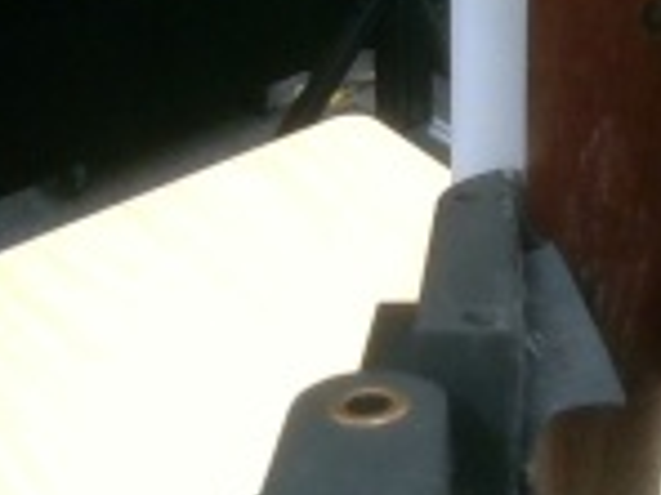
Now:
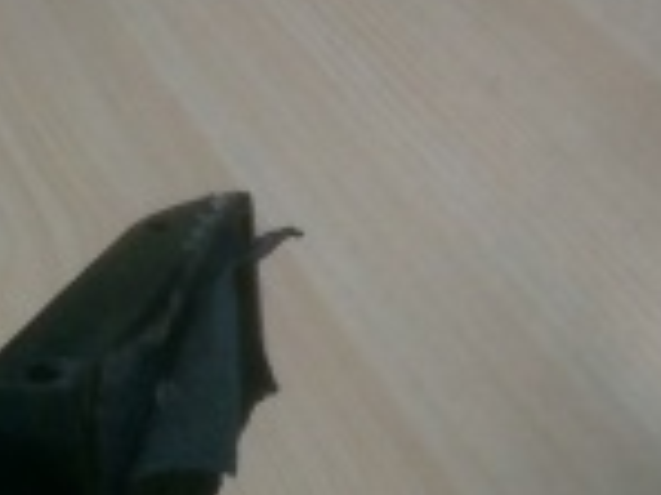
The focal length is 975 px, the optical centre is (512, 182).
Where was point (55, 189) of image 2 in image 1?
out of view
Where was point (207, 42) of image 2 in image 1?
out of view
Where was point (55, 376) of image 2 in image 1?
on the gripper
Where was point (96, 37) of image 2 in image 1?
out of view
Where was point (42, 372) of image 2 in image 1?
on the gripper
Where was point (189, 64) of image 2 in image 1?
out of view
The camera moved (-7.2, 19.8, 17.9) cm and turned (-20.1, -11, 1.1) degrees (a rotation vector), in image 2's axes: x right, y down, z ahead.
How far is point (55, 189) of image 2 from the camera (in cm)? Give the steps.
Same point in image 1: out of view, so can't triangulate
Estimated depth ≈ 19.9 cm
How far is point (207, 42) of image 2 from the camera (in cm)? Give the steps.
Same point in image 1: out of view, so can't triangulate
Estimated depth ≈ 21.7 cm
